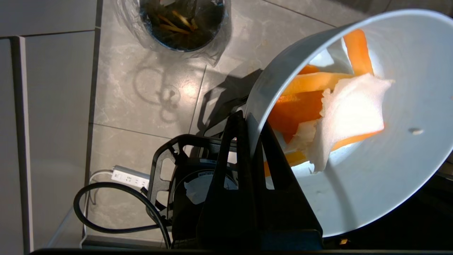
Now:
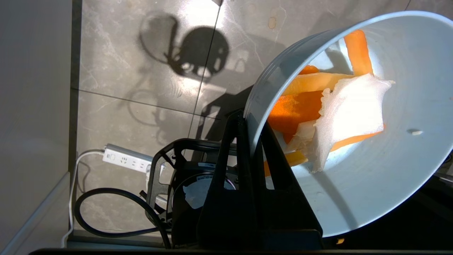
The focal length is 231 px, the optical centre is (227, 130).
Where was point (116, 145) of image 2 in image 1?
[122, 166]
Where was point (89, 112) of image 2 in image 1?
[101, 140]
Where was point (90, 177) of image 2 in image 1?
[100, 192]
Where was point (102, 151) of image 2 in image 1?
[111, 171]
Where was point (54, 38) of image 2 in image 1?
[79, 96]
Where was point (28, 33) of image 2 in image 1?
[64, 101]
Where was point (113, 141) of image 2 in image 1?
[120, 163]
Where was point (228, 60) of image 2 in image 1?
[215, 100]
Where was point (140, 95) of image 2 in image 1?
[143, 127]
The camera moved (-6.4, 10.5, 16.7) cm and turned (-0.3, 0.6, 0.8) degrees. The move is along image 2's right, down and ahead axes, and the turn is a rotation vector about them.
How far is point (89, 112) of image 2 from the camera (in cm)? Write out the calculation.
Match in image 1: (101, 140)
Lens distortion: small
Corrected for the turn = (101, 140) rotated by (0.3, -0.6, -0.8) degrees = (98, 141)
Parallax in y = 141 - 112 = 29 px
Pixels from centre = 141 - 130 = 11 px
Depth = (focal length · move down - pixels from centre · move ahead) / parallax = (231 · 10.5 - 11 · 16.7) / 29 = (2425.5 - 183.7) / 29 = 2241.8 / 29 = 77.3 cm
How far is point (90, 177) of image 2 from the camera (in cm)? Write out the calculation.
Match in image 1: (100, 192)
Lens distortion: small
Corrected for the turn = (100, 192) rotated by (0.3, -0.6, -0.8) degrees = (98, 193)
Parallax in y = 193 - 177 = 16 px
Pixels from centre = 193 - 130 = 63 px
Depth = (focal length · move down - pixels from centre · move ahead) / parallax = (231 · 10.5 - 63 · 16.7) / 16 = (2425.5 - 1052.1) / 16 = 1373.4 / 16 = 85.8 cm
